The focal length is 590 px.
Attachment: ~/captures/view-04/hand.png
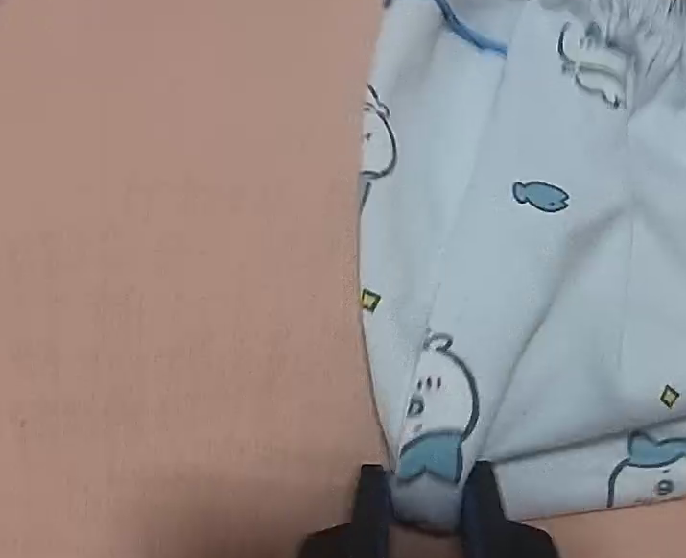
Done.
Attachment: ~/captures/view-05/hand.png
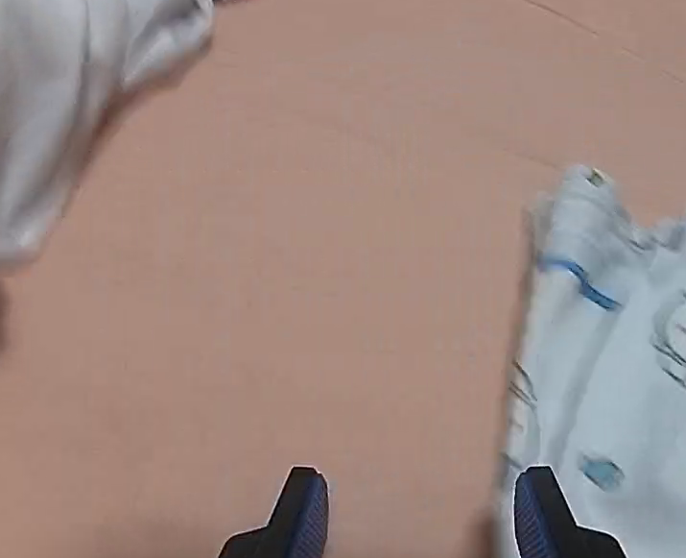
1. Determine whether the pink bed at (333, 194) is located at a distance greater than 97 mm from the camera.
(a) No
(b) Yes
(b) Yes
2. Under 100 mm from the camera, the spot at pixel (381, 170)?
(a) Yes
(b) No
(b) No
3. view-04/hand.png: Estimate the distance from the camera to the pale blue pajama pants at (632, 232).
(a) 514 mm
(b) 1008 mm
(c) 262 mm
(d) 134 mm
(d) 134 mm
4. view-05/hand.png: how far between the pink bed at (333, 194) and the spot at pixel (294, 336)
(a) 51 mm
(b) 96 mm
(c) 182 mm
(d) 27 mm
(a) 51 mm
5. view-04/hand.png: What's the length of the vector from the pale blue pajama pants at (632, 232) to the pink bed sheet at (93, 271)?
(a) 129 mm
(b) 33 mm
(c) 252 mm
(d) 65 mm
(a) 129 mm
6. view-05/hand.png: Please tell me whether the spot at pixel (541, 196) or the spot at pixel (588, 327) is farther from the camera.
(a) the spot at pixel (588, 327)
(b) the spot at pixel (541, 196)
(b) the spot at pixel (541, 196)
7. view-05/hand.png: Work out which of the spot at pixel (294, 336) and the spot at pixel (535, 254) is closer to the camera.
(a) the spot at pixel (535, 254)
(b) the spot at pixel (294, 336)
(b) the spot at pixel (294, 336)
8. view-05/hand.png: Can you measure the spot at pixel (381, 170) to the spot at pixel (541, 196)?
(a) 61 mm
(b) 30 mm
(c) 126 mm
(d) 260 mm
(a) 61 mm
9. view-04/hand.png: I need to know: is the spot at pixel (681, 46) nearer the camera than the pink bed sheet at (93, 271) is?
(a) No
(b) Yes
(a) No
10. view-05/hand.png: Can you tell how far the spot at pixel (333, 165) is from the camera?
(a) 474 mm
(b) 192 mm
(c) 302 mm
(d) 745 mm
(b) 192 mm
